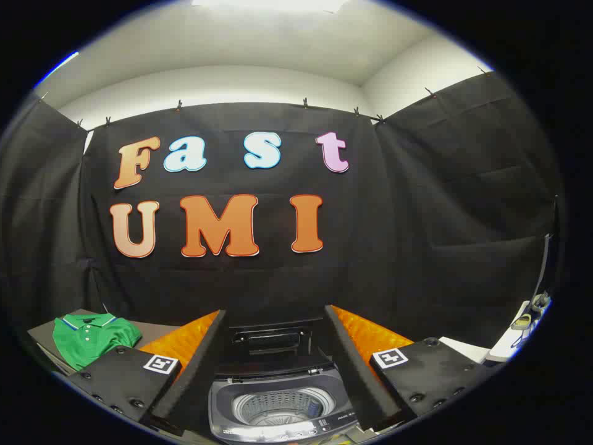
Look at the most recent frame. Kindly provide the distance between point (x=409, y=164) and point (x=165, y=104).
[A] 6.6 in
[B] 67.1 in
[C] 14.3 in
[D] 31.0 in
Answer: B
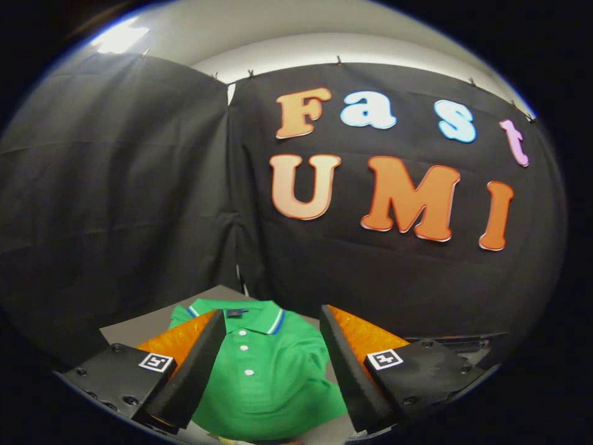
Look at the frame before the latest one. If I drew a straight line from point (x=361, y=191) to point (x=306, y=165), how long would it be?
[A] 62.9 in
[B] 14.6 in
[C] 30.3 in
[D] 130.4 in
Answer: B
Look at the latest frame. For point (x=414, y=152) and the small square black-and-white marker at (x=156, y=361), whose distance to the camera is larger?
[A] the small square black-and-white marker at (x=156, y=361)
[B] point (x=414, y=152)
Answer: B
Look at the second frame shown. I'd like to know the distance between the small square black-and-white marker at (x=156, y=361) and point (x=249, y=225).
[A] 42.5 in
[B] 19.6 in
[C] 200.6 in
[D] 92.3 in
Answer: A
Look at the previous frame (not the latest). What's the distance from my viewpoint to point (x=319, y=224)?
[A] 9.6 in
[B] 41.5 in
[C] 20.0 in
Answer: B
